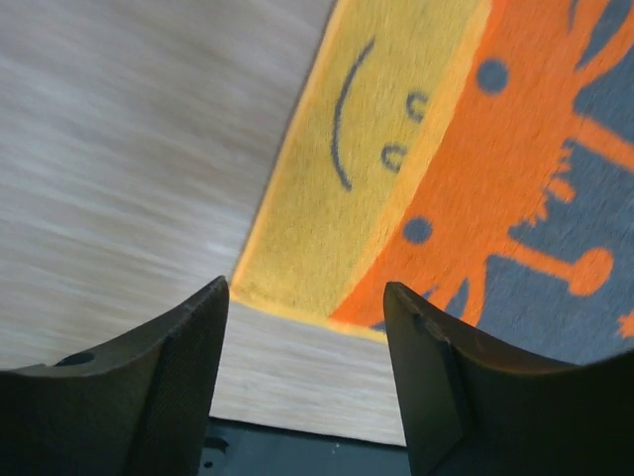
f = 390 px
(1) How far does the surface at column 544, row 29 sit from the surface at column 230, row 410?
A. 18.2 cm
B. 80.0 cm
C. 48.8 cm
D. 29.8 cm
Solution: D
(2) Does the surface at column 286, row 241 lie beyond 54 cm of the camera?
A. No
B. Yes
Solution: A
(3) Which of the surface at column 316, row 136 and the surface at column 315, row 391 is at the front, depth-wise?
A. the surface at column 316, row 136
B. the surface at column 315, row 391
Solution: A
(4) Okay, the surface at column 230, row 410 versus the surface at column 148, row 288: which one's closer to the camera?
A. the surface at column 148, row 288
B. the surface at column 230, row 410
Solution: A
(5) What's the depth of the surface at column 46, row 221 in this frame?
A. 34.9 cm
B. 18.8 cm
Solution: B
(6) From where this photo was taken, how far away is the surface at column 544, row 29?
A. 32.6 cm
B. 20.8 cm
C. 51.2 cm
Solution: B
